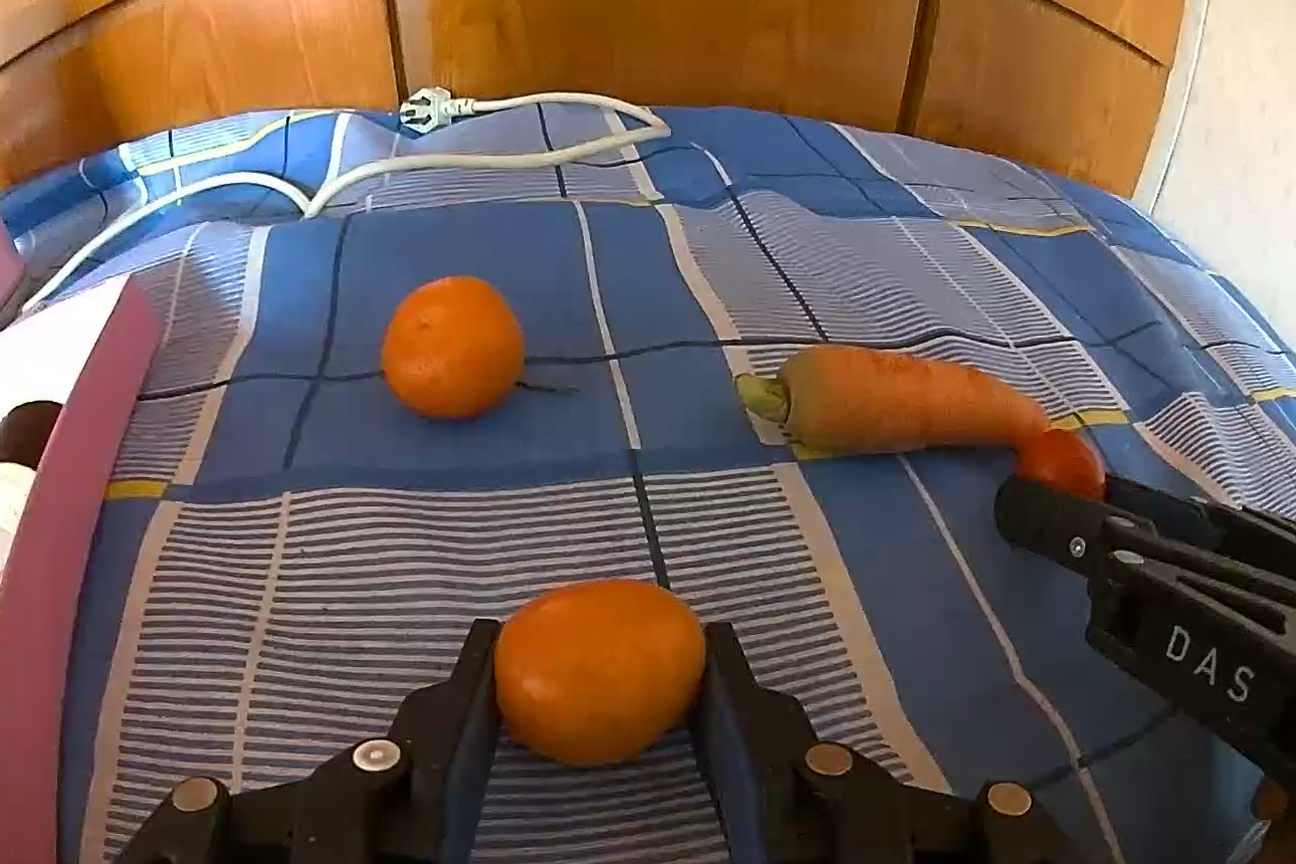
Query: Tap the carrot located at (835, 397) on its left side, camera view. Does the carrot located at (835, 397) end up farther or closer, relative to the orange fruit located at (601, 664)?
Result: farther
Query: Suppose a person claims the orange fruit located at (601, 664) is farther from the lens than the carrot located at (835, 397). Is that person right or wrong?
Result: wrong
Query: If the gripper ignored the item closer to the image's top edge, which of the orange fruit located at (601, 664) or the carrot located at (835, 397) would it pick?
Result: the orange fruit
Query: If you scanned the image starting at its right edge, which would you reach last, the orange fruit located at (601, 664) or the carrot located at (835, 397)?
Result: the orange fruit
Query: Taking the top-left corner as the origin, which would have the minimum y pixel coordinate, the carrot located at (835, 397) or the orange fruit located at (601, 664)?
Result: the carrot
